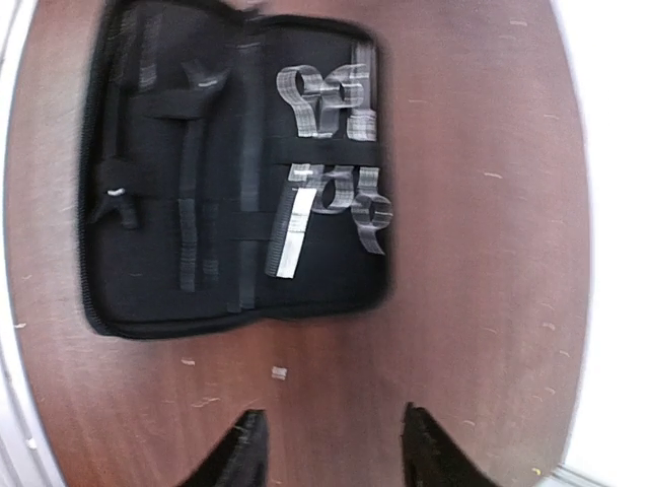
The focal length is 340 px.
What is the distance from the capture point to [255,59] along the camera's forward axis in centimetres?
20.5

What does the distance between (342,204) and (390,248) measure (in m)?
0.06

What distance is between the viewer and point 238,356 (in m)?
0.22

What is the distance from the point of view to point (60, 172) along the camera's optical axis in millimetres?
165

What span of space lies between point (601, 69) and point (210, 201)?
2.089 ft

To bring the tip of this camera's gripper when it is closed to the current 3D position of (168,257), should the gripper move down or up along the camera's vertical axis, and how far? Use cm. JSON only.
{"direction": "up", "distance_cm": 4.6}

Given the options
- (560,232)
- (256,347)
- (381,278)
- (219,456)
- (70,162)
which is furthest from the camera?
(560,232)

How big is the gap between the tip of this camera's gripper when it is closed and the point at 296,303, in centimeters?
13.3

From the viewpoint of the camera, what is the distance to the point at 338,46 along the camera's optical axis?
0.23 meters

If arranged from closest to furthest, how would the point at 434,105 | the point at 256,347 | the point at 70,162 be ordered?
1. the point at 70,162
2. the point at 256,347
3. the point at 434,105

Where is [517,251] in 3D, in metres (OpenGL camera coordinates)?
(0.204, -0.010, -0.335)

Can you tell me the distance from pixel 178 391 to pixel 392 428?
0.18 metres

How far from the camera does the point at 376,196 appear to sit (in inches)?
9.56

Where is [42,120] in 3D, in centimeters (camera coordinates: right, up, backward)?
(-18.3, 7.7, -15.6)

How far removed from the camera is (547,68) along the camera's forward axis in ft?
1.23

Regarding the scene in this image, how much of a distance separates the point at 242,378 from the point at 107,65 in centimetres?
21.3

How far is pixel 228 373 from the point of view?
21.4cm

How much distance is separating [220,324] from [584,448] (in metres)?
0.70

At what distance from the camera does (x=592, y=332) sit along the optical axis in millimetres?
450

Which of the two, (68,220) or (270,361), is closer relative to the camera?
(68,220)

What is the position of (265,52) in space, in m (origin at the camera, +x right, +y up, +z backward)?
(-0.044, 0.129, -0.209)

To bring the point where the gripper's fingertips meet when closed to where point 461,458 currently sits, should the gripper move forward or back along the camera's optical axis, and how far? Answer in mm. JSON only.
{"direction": "back", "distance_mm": 29}

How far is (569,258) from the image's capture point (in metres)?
0.39

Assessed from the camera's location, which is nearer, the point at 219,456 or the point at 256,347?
the point at 219,456

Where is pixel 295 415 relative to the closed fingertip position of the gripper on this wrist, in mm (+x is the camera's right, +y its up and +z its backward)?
(-27, -75, -142)

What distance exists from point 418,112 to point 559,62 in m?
0.34

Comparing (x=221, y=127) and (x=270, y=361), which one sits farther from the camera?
(x=270, y=361)
